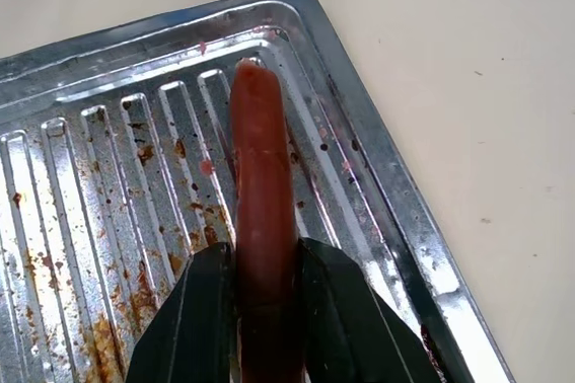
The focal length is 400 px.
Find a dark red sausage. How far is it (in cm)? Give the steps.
Location: (262, 160)
Edges: (236, 241), (298, 238)
Span in the image = sqrt((298 - 236)^2 + (241 - 238)^2) = 62 px
Real span: about 1.4 cm
Depth = focal length * real span / span in the image = 400 * 1.4 / 62 = 9.0 cm
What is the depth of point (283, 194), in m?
0.096
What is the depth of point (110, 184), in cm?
12.3
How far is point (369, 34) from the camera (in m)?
0.131
